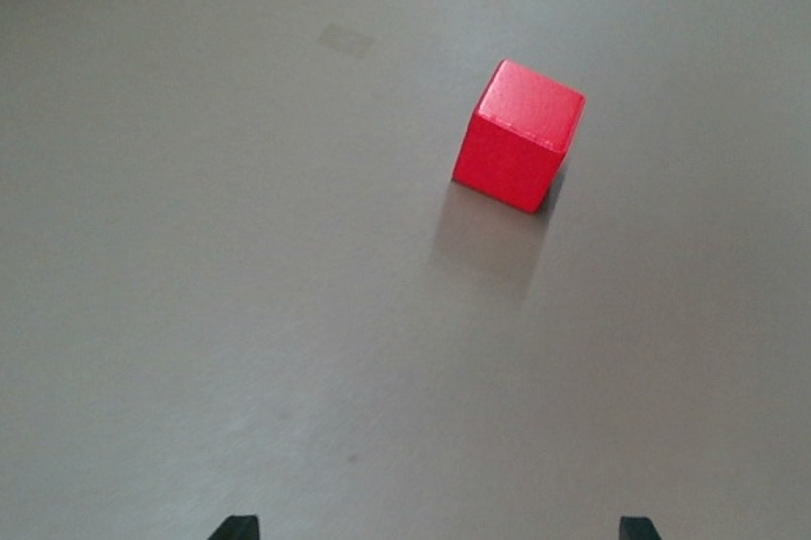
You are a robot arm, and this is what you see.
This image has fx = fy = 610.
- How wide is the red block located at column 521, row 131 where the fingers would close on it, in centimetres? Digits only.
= 4.8
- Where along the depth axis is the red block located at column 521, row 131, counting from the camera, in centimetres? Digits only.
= 29.2
